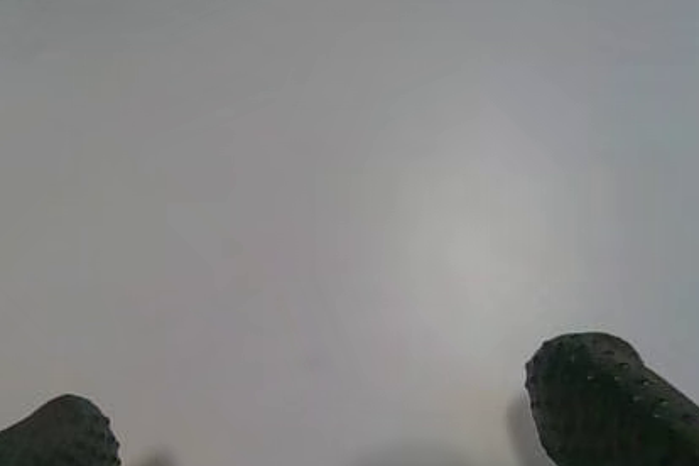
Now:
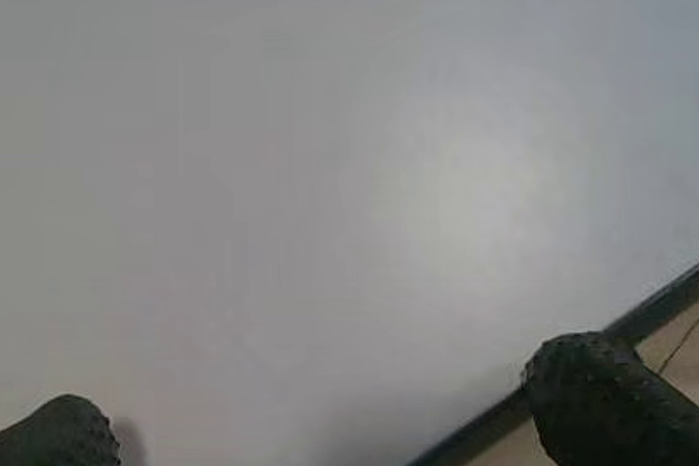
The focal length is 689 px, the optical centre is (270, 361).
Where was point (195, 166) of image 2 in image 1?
[189, 346]
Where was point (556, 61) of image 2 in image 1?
[536, 236]
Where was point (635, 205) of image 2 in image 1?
hidden
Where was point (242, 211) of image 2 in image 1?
[236, 395]
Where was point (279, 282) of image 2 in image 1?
out of view
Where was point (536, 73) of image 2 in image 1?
[517, 249]
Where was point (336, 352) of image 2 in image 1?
out of view
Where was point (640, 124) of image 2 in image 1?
[622, 300]
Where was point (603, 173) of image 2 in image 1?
hidden
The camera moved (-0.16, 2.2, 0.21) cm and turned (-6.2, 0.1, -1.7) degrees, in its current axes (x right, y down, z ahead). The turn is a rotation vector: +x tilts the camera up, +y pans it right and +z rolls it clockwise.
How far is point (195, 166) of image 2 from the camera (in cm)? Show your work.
Same point in image 1: (189, 346)
Lens distortion: small
Without the rotation = (189, 346) rotated by (6.2, -0.1, 1.7) degrees = (189, 268)
Disparity in y = 268 - 166 = 102 px
Pixels from centre = 268 - 361 = -93 px
Depth = (focal length × move down - pixels from centre × move ahead) / disparity = (689 × 2.2 - (-93) × 0.21) / 102 = (1515.8 - (-19.53)) / 102 = 1535.33 / 102 = 15.1 cm
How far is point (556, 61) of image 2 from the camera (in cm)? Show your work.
Same point in image 1: (536, 236)
Lens distortion: small
Without the rotation = (536, 236) rotated by (6.2, -0.1, 1.7) degrees = (546, 165)
Disparity in y = 165 - 61 = 104 px
Pixels from centre = 165 - 361 = -196 px
Depth = (focal length × move down - pixels from centre × move ahead) / disparity = (689 × 2.2 - (-196) × 0.21) / 104 = (1515.8 - (-41.16)) / 104 = 1556.96 / 104 = 15.0 cm
